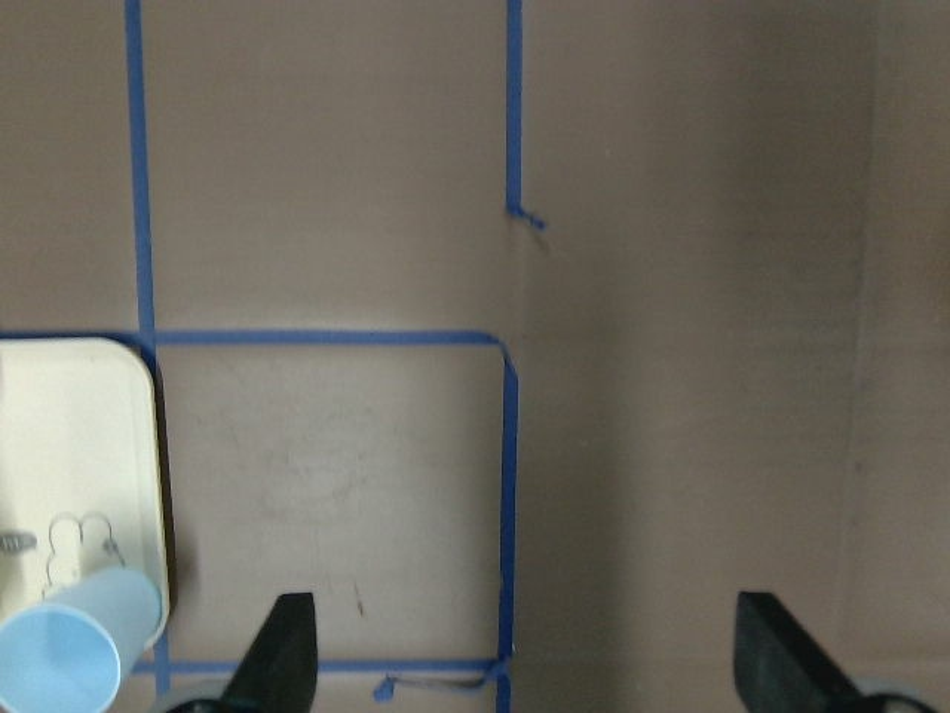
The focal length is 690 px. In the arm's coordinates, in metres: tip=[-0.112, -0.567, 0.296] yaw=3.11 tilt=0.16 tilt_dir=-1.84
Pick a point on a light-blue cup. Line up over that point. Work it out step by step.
Light-blue cup: pixel (70, 646)
Going straight down, the gripper lands at: (485, 462)
Offset right in the image ≈ -0.259 m
Offset up in the image ≈ -0.103 m
Image right, in the arm's axes = (cos(yaw), sin(yaw)) = (cos(3.11), sin(3.11)) = (-1.000, 0.032)
Image up, in the arm's axes = (-sin(yaw), cos(yaw)) = (-0.032, -1.000)
Move = offset right · image right + offset up · image up = -0.259 · (-1.000, 0.032) + (-0.103) · (-0.032, -1.000) = (0.262, 0.095) m
New position = tip + move = (-0.112, -0.567) + (0.262, 0.095) = (0.150, -0.472) m
Length of the move = √(0.262² + 0.095²) = 0.279 m
Lined up already (within 0.02 m)? 0.279 ≥ 0.02, so no
